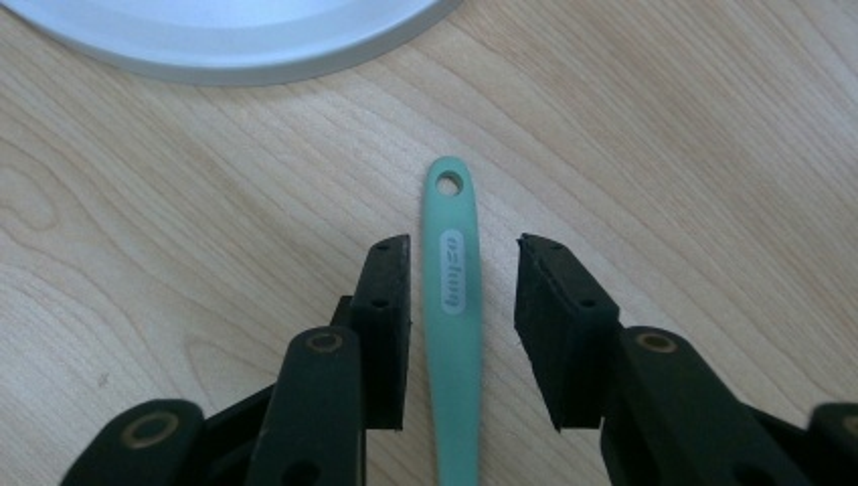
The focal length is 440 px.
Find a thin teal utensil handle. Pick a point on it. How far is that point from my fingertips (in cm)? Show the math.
Where the fingertips would meet: at (463, 268), depth ≈ 11.2 cm
Thin teal utensil handle: at (452, 237), depth ≈ 13.1 cm
Forward = object depth - fingertip depth = 13.1 - 11.2 = 1.9 cm
Right of the fingertips ≈ -0.2 cm
Down from the fingertips ≈ -0.8 cm
Distance = √(forward² + right² + down²) = √(1.9² + (-0.2)² + (-0.8)²) = 2.1 cm
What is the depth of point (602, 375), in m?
0.074
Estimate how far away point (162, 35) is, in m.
0.126
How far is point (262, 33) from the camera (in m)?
0.127
